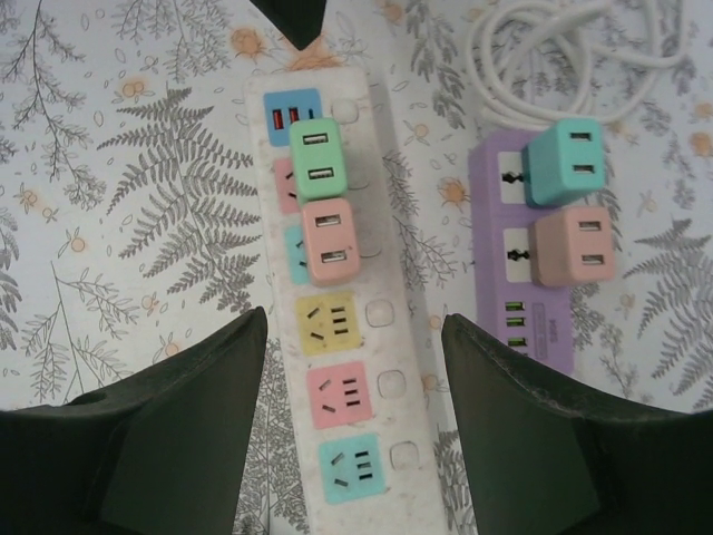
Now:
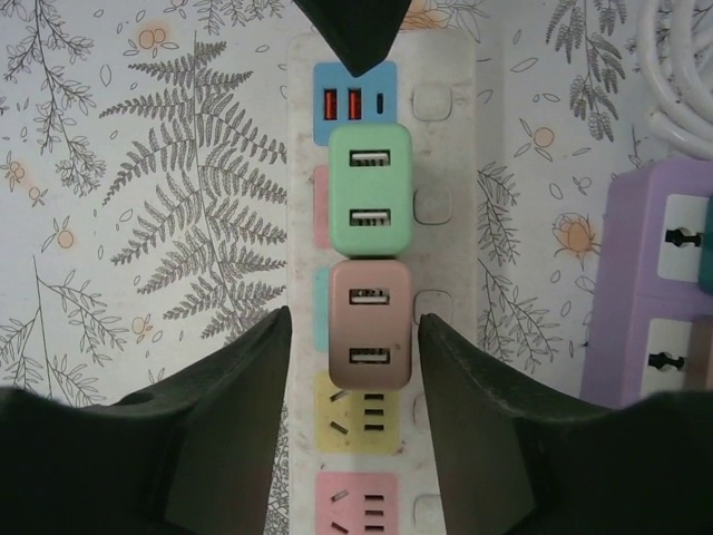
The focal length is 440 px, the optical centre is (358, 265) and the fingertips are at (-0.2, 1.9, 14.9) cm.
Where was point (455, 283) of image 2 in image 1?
[379, 225]
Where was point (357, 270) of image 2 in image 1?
[318, 206]
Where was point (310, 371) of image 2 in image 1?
[290, 299]
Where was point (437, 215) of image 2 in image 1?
[360, 182]
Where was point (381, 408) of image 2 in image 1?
[344, 317]
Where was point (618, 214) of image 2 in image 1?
[475, 173]
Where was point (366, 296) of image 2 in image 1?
[326, 221]
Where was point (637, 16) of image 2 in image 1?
[463, 51]
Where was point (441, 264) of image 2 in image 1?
[368, 214]
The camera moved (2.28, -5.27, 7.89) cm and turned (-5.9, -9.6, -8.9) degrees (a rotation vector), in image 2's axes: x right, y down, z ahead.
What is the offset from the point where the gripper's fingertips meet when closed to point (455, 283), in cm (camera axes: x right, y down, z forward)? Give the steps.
In image 1: (379, 225)
Lens distortion: small
With the camera's turn undone = (379, 225) rotated by (5.9, 9.6, 8.9) degrees = (465, 187)
Shift in y = 187 - 283 = -96 px
Pixels from centre = 187 - 265 = -78 px
Depth = (focal length * move down - pixels from centre * move ahead) / shift = (440 * (-5.27) - (-78) * 7.89) / (-96) = (-2318.8 - (-615.42)) / (-96) = -1703.38 / (-96) = 17.7 cm
Right of the camera = (x - centre x) * depth / focal length = (455 - 358) * 17.7 / 440 = 3.9 cm
Down from the camera = (y - centre y) * depth / focal length = (283 - 265) * 17.7 / 440 = 0.7 cm
Offset = (right, down, depth) - fingertips = (3.9, 0.7, 17.7) - (-0.2, 1.9, 14.9) = (4.1, -1.2, 2.8) cm
Would the fingertips close on that exact spot? no
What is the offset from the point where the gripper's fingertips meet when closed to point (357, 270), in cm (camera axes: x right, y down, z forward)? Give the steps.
In image 1: (318, 206)
Lens distortion: small
With the camera's turn undone = (318, 206) rotated by (5.9, 9.6, 8.9) degrees = (405, 159)
Shift in y = 159 - 270 = -111 px
Pixels from centre = 159 - 265 = -106 px
Depth = (focal length * move down - pixels from centre * move ahead) / shift = (440 * (-5.27) - (-106) * 7.89) / (-111) = (-2318.8 - (-836.34)) / (-111) = -1482.46 / (-111) = 13.4 cm
Right of the camera = (x - centre x) * depth / focal length = (357 - 358) * 13.4 / 440 = 0.0 cm
Down from the camera = (y - centre y) * depth / focal length = (270 - 265) * 13.4 / 440 = 0.2 cm
Offset = (right, down, depth) - fingertips = (0.0, 0.2, 13.4) - (-0.2, 1.9, 14.9) = (0.2, -1.7, -1.5) cm
Would the fingertips close on that exact spot? no
